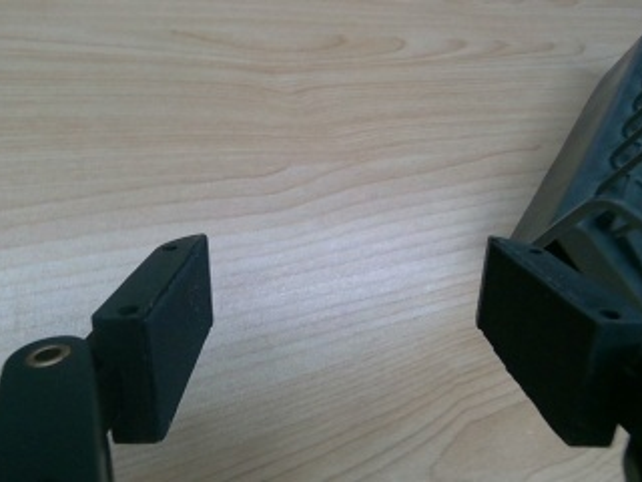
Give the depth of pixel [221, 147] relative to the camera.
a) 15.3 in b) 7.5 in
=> b) 7.5 in
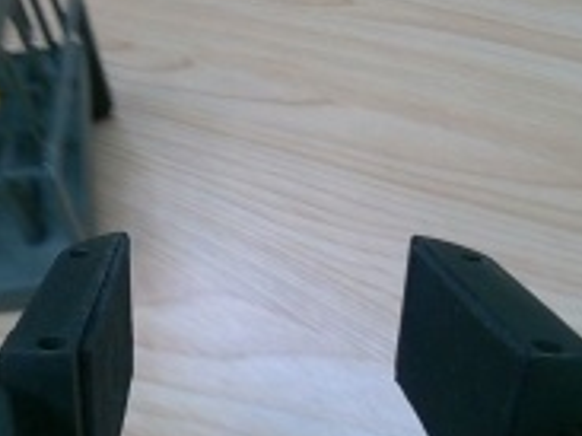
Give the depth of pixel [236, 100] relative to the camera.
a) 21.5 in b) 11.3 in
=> b) 11.3 in
